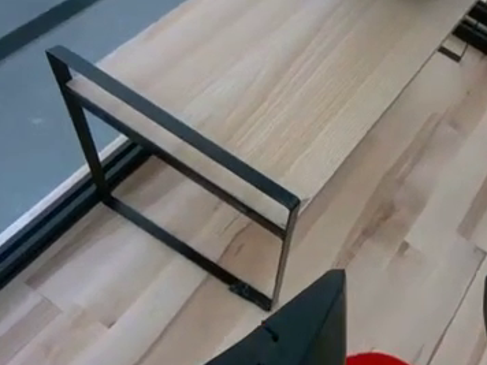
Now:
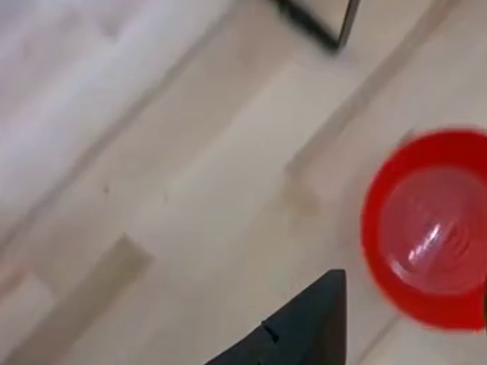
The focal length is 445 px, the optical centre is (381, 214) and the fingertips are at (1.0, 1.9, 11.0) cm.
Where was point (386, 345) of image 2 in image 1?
out of view
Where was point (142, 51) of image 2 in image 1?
[135, 330]
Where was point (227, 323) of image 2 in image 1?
out of view
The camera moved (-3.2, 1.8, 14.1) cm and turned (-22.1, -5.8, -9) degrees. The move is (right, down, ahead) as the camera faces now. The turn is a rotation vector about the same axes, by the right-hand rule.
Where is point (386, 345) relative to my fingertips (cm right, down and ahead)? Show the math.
Match in image 1: out of view, so can't triangulate
Depth: about 29.5 cm
Right of the camera = (x - centre x) * depth / focal length = (386 - 381) * 29.5 / 445 = 0.3 cm
Down from the camera = (y - centre y) * depth / focal length = (345 - 214) * 29.5 / 445 = 8.7 cm
Offset = (right, down, depth) - fingertips = (0.3, 8.7, 29.5) - (1.0, 1.9, 11.0) = (-0.7, 6.8, 18.5) cm
Is that point where the fingertips would close? no
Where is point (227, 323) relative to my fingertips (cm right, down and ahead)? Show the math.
Match in image 1: out of view, so can't triangulate
Depth: about 28.0 cm
Right of the camera = (x - centre x) * depth / focal length = (227 - 381) * 28.0 / 445 = -9.7 cm
Down from the camera = (y - centre y) * depth / focal length = (323 - 214) * 28.0 / 445 = 6.9 cm
Offset = (right, down, depth) - fingertips = (-9.7, 6.9, 28.0) - (1.0, 1.9, 11.0) = (-10.7, 5.0, 17.0) cm
Is that point where the fingertips would close? no
